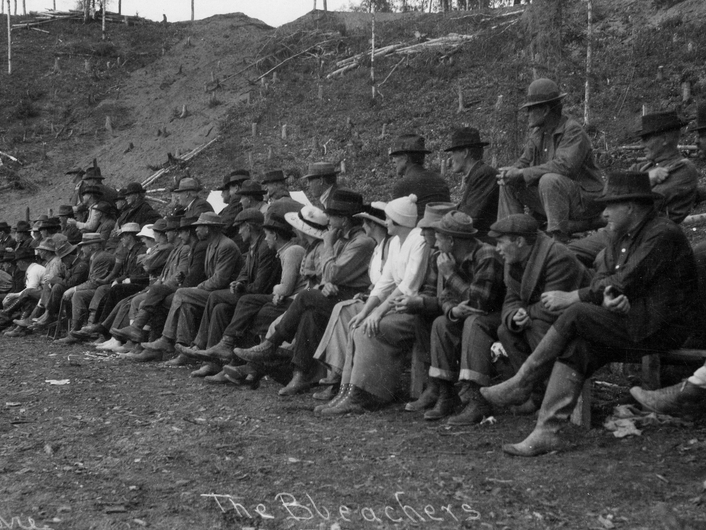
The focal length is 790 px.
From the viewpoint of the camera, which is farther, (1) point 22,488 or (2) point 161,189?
(2) point 161,189

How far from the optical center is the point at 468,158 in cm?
750

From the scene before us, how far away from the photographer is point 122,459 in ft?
17.3

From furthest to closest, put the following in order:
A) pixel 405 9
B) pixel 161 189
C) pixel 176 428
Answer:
pixel 405 9 → pixel 161 189 → pixel 176 428

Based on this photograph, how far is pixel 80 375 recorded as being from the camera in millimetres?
8726

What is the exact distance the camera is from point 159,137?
33.5 meters

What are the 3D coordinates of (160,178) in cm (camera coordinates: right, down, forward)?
(-685, -308, 2819)

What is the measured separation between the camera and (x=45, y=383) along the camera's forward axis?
8.30 metres

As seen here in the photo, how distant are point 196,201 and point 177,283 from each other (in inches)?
67.6

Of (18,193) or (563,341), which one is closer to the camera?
(563,341)

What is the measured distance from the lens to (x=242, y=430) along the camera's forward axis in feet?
19.7

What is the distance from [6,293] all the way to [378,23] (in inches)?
1251

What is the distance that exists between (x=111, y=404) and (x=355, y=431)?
2.53 metres

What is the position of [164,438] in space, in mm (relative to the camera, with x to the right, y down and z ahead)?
(-1381, 1271, 5804)

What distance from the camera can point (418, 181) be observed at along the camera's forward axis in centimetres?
770

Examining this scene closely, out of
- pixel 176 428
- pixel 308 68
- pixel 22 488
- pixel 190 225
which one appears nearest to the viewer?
pixel 22 488

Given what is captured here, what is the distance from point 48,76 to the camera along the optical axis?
4081 centimetres

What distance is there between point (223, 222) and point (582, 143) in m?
5.11

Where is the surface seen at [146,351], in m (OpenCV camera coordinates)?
(-2.51, 1.05, 9.61)

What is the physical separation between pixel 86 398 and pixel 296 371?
201 cm

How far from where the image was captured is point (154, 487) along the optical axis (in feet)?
15.3

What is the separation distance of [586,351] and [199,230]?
5.94 metres

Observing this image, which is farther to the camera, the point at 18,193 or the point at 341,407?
the point at 18,193
